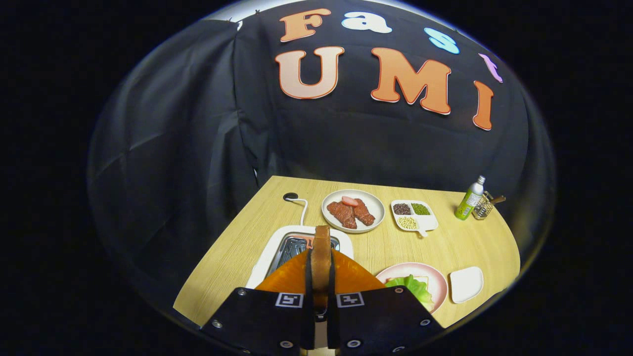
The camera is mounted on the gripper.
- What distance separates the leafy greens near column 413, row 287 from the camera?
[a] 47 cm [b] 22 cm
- [b]
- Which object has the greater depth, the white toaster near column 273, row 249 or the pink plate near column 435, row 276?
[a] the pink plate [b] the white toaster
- [a]
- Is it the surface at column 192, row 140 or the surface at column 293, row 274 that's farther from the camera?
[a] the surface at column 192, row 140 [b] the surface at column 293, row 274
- [a]
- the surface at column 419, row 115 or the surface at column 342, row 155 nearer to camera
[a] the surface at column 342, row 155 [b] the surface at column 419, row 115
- [b]
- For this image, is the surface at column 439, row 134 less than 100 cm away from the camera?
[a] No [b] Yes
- [b]
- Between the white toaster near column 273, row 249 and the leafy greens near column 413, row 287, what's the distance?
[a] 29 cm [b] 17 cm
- [a]
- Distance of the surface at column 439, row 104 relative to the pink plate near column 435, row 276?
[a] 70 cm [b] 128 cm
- [a]
